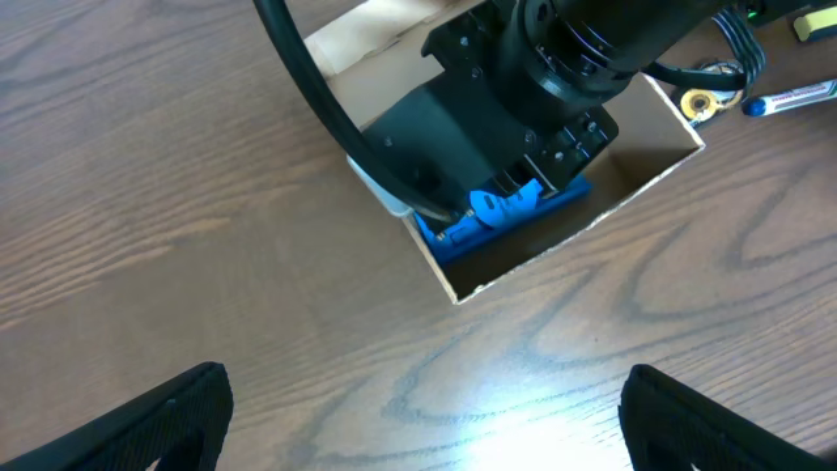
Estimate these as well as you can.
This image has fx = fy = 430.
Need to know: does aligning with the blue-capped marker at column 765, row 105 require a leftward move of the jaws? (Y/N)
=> N.
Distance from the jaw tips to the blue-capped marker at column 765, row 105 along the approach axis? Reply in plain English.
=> The blue-capped marker at column 765, row 105 lies ahead of the gripper tips, along the gripper axis, by 29.4 centimetres.
